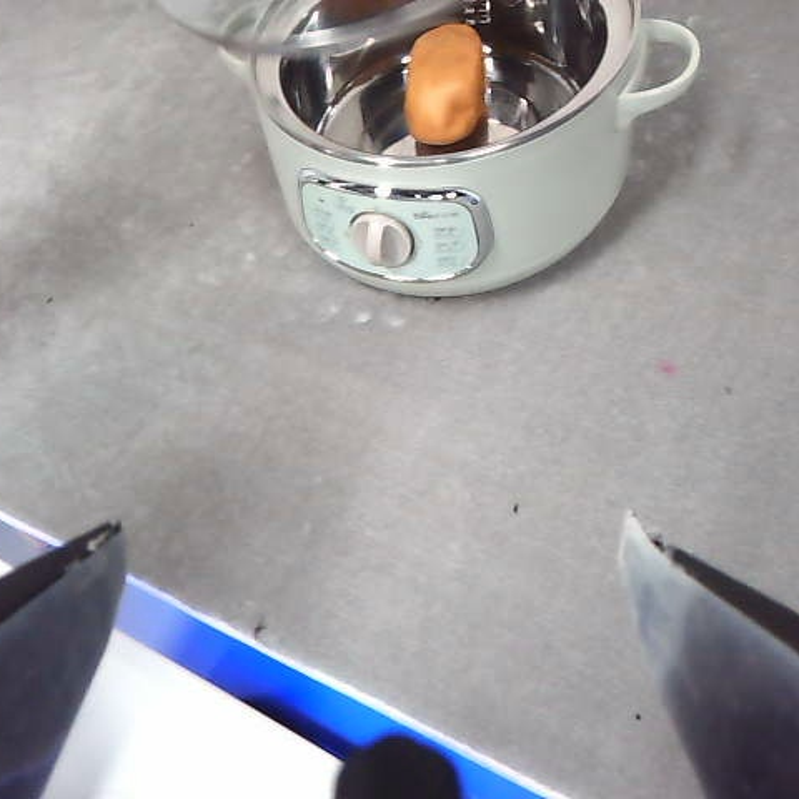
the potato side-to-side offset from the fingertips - Right: 4.0 centimetres
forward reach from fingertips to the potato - 40.7 centimetres
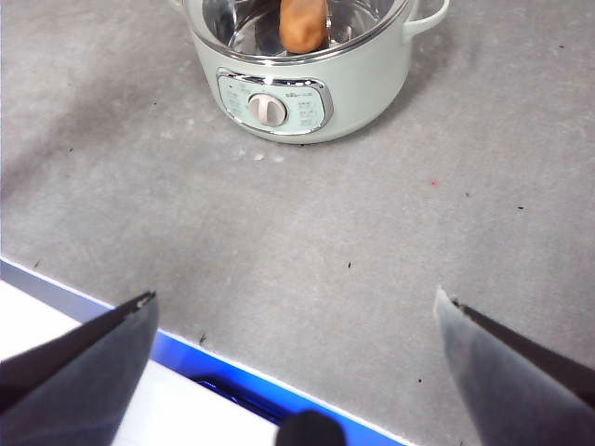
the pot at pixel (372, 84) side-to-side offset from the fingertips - Right: 7.0 centimetres
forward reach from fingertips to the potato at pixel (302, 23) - 38.7 centimetres
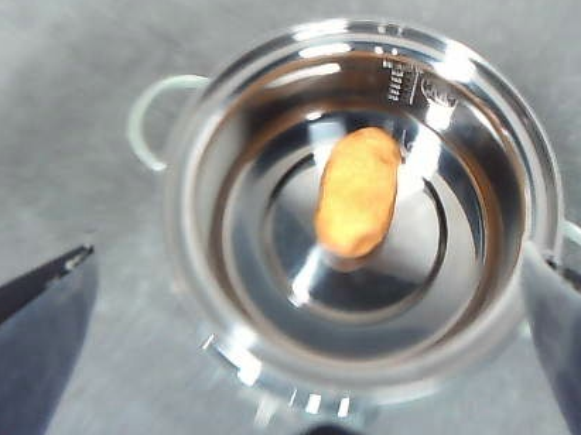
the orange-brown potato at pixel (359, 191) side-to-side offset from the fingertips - Right: 2.6 centimetres
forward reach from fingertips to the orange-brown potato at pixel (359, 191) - 25.4 centimetres
